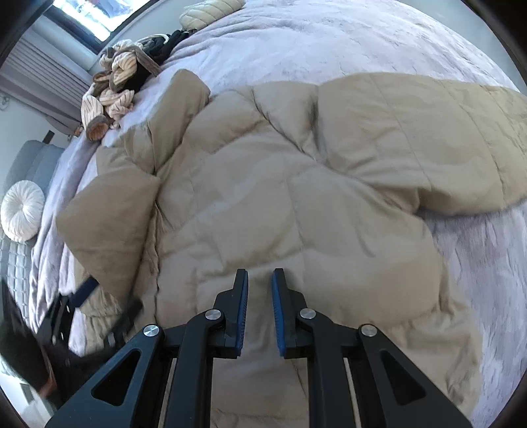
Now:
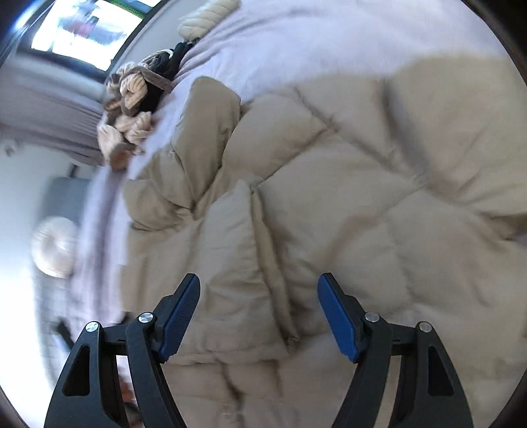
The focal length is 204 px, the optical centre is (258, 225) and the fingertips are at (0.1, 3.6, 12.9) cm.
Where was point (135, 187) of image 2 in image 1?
[109, 153]
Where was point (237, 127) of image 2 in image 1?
[200, 113]
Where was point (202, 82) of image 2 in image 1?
[182, 74]
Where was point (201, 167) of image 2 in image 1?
[166, 142]
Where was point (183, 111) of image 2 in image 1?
[161, 95]
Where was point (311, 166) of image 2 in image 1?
[243, 146]
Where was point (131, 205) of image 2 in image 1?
[101, 167]
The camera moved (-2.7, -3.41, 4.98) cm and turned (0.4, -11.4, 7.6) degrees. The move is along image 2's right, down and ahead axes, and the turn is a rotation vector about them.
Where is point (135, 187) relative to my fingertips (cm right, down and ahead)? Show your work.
In image 1: (109, 153)
Lens distortion: too large to triangulate
Estimated depth ≈ 25.9 cm
Right of the camera ≈ -18.1 cm
Down from the camera ≈ -5.6 cm
Offset = (right, down, depth) - fingertips = (-18.1, -5.6, 25.9) - (0.1, 3.6, 12.9) = (-18.2, -9.2, 13.0) cm
Would the fingertips close on that exact spot? no
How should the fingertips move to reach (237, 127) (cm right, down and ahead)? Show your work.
In image 1: (200, 113)
Lens distortion: too large to triangulate
Estimated depth ≈ 17.9 cm
Right of the camera ≈ -2.0 cm
Down from the camera ≈ -9.5 cm
Offset = (right, down, depth) - fingertips = (-2.0, -9.5, 17.9) - (0.1, 3.6, 12.9) = (-2.1, -13.1, 5.0) cm
Would the fingertips close on that exact spot? no
